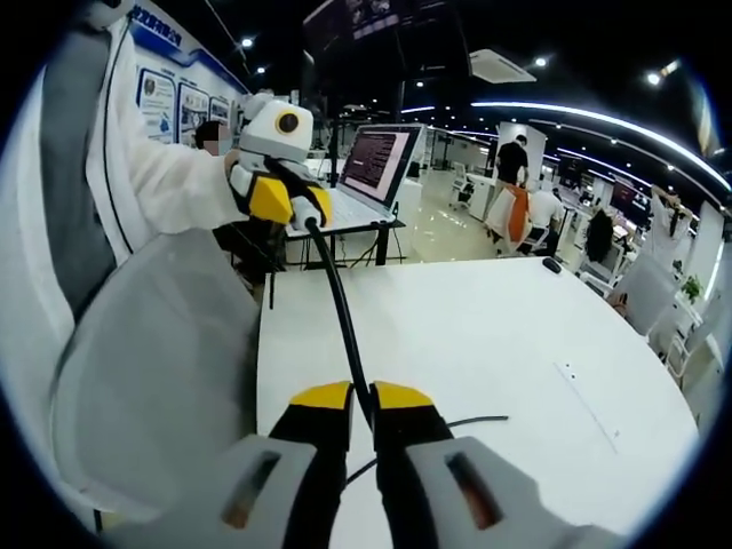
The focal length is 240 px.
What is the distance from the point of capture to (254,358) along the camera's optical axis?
1.264ft

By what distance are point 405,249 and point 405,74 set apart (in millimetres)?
2198

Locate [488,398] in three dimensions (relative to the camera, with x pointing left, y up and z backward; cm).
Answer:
(-20.3, -20.5, -32.3)

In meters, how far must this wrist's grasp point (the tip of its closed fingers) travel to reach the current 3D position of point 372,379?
0.255

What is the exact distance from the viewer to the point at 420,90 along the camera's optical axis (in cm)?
411.1

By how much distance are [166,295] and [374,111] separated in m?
4.734

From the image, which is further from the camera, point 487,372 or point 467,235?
point 467,235

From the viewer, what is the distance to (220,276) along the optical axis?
375mm

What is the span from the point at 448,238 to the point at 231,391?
122.62 inches

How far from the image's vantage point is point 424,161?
16.768ft

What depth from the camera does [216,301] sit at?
34.6 cm

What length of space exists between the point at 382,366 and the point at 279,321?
21.8cm

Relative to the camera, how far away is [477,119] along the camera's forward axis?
437.9 cm

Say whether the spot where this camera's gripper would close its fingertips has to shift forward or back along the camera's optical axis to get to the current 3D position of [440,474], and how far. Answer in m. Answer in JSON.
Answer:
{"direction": "back", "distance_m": 0.083}

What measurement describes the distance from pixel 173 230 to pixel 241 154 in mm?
191

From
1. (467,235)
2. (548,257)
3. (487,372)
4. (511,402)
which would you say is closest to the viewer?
(511,402)

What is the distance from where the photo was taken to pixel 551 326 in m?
0.482

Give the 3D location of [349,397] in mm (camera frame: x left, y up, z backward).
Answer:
(7, -52, -93)

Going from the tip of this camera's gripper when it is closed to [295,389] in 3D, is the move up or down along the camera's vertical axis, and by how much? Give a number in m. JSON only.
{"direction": "down", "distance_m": 0.113}

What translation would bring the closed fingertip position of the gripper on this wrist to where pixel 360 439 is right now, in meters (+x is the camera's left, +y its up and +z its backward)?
(0.011, -0.158, -0.141)

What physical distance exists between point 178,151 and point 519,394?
0.667 m

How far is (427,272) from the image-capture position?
0.665 m

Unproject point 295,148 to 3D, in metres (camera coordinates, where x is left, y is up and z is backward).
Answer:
(0.071, 0.128, -0.212)

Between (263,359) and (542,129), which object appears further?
(542,129)

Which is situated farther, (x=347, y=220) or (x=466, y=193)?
(x=466, y=193)

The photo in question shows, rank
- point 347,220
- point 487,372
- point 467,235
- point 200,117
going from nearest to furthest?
point 487,372
point 347,220
point 200,117
point 467,235

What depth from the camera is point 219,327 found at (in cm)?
33.0
